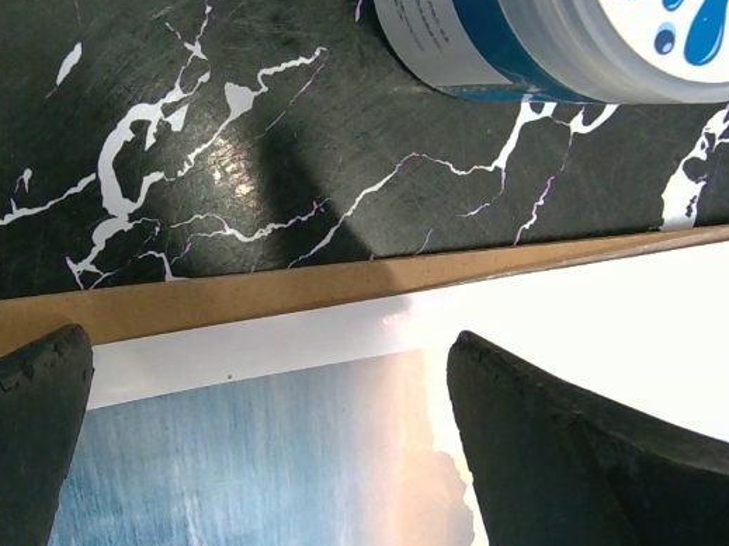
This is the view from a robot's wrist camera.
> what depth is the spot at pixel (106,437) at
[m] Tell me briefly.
The camera is 0.149m from the spot at pixel (106,437).
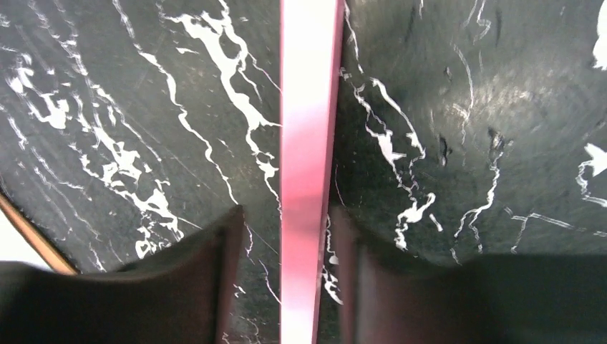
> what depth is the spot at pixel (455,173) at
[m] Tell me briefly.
The camera is 0.146m from the spot at pixel (455,173).
